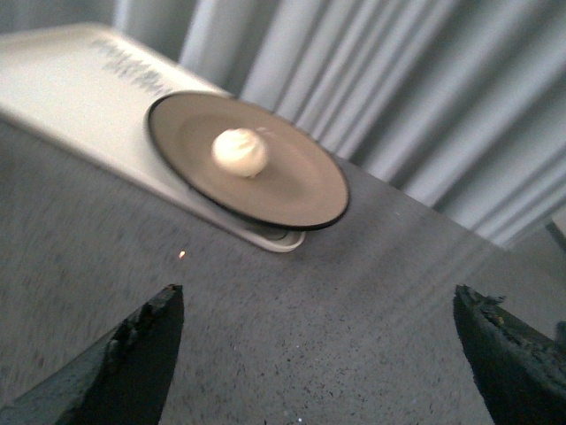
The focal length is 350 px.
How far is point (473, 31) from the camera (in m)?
0.476
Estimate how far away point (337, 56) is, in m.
0.513
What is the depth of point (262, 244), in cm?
34.9
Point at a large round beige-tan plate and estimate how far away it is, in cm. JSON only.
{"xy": [299, 192], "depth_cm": 41.1}
